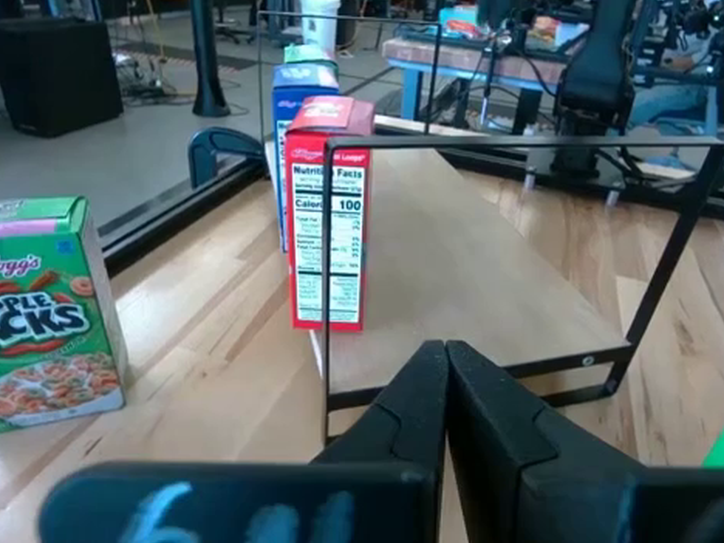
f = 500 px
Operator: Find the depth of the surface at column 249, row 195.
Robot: 572 mm
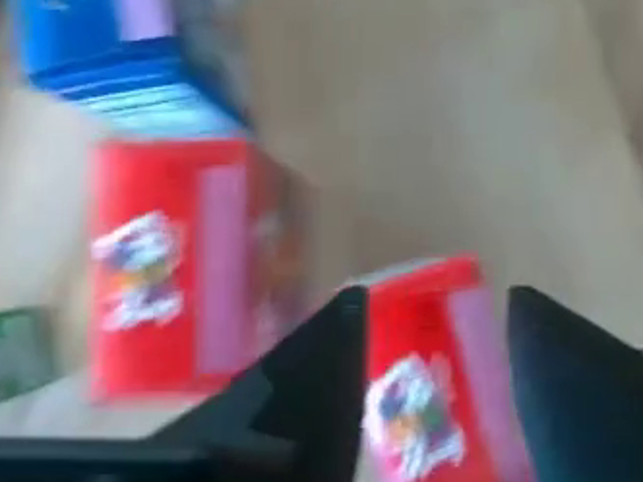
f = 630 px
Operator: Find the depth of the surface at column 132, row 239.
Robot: 170 mm
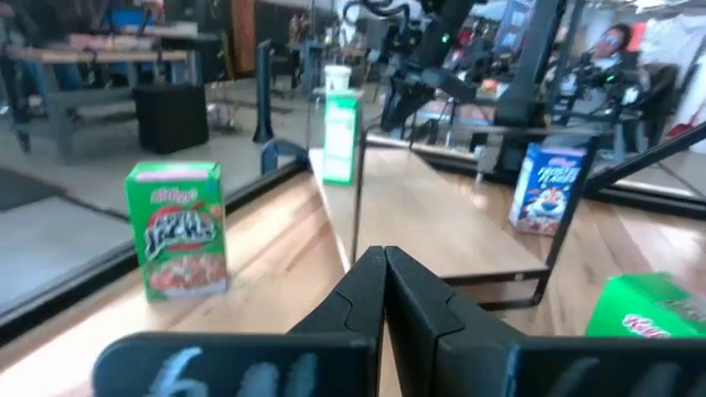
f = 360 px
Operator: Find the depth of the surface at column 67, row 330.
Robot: 292 mm
